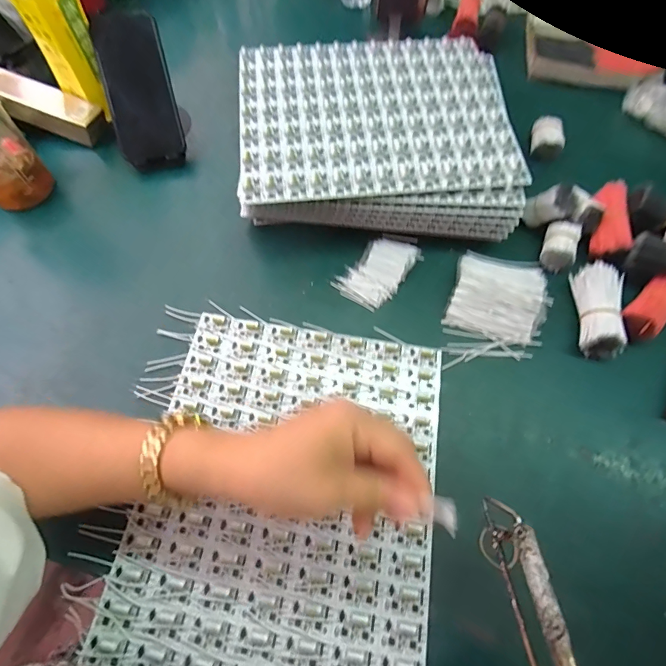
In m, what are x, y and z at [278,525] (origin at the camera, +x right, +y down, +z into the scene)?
(-0.044, 0.156, 0.330)

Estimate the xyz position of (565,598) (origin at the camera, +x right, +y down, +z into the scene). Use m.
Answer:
(0.177, 0.203, 0.311)

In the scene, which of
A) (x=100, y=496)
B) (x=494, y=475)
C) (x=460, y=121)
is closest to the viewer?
(x=100, y=496)

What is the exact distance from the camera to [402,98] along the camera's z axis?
0.462 m

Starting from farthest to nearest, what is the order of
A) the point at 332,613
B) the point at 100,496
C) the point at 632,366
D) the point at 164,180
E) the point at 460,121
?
the point at 164,180 > the point at 460,121 > the point at 632,366 > the point at 332,613 > the point at 100,496

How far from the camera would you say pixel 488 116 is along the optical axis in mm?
449

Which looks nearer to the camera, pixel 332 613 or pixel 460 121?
pixel 332 613

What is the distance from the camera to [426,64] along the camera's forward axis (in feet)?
1.606

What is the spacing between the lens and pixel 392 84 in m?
0.474

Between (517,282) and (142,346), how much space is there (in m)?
0.386

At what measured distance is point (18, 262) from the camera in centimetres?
46.5

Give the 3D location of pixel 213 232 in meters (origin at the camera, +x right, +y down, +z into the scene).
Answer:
(-0.140, -0.118, 0.477)

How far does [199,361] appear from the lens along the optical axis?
393 millimetres

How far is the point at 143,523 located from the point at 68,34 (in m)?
0.520

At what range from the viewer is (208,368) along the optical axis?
39.0 cm

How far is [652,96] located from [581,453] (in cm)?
50.7

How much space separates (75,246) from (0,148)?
0.126 m

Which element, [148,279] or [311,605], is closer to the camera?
[311,605]

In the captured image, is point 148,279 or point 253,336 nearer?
point 253,336

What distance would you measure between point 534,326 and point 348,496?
0.937 feet

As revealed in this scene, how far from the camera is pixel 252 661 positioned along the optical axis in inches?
11.44

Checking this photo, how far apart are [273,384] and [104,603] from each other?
0.683ft

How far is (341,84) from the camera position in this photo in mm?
470
